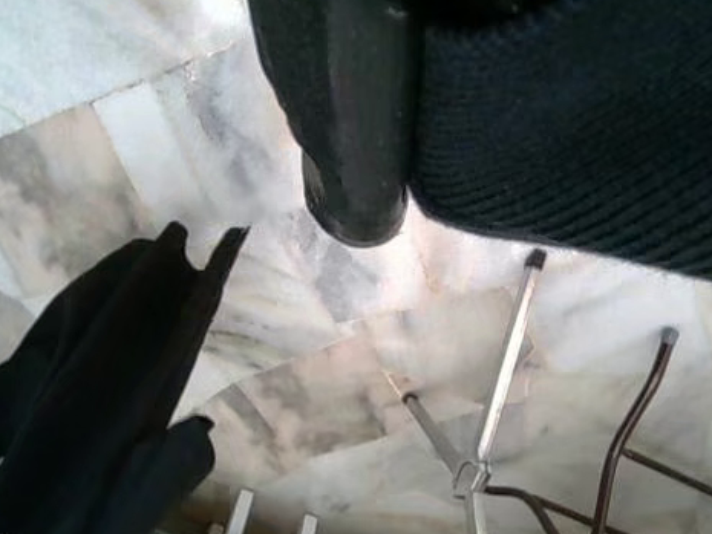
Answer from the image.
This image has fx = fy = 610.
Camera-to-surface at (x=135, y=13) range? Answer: About 80.9 cm.
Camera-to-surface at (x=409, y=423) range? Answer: About 131.4 cm.
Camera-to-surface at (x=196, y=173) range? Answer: About 95.9 cm.
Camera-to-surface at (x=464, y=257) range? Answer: About 99.2 cm.
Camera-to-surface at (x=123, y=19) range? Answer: About 81.6 cm.
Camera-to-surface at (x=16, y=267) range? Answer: About 116.3 cm.
